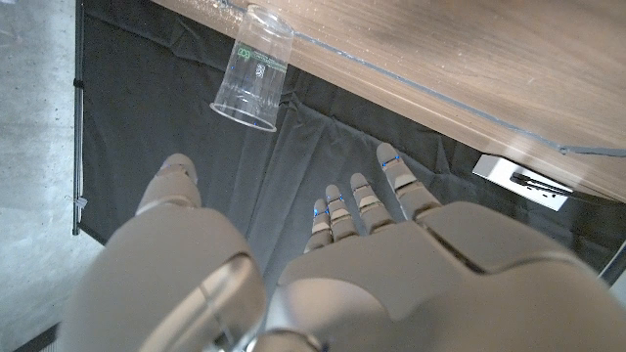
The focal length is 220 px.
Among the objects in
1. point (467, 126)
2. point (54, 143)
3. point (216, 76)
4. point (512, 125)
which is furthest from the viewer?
point (54, 143)

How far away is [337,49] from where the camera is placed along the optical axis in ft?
0.880

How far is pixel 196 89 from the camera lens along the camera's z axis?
650 millimetres

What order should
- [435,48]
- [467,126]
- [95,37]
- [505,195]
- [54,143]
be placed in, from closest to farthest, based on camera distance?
[435,48] < [467,126] < [505,195] < [95,37] < [54,143]

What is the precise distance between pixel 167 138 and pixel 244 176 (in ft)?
0.990

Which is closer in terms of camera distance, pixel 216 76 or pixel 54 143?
pixel 216 76

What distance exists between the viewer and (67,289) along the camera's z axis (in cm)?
116.7

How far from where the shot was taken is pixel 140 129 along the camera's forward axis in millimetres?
746

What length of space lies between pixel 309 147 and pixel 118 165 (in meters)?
0.746

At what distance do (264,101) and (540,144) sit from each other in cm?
33.8

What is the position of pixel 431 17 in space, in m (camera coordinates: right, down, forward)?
(0.075, -0.092, 0.132)

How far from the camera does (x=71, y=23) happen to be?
0.742 metres

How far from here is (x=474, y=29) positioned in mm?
126

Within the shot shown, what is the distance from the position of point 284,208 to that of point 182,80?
473 mm

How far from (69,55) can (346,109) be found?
998mm

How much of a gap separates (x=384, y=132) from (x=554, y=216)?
15.24 inches

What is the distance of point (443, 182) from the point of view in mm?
506

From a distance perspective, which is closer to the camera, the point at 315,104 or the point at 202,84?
the point at 315,104

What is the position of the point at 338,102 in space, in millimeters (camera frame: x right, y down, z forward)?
(76, -180, 537)

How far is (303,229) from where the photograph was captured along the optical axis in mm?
617

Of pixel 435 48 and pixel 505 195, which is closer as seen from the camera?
pixel 435 48

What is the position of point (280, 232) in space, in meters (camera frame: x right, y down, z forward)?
(-0.082, 0.137, 0.642)

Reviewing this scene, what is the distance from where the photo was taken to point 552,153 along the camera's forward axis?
27.3cm
